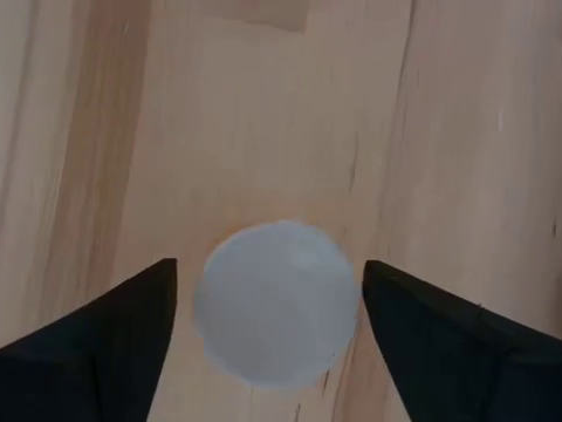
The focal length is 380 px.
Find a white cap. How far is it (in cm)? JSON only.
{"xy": [275, 304], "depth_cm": 9.8}
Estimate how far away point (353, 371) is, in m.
0.171
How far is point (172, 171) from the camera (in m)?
0.165
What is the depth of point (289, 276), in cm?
9.9
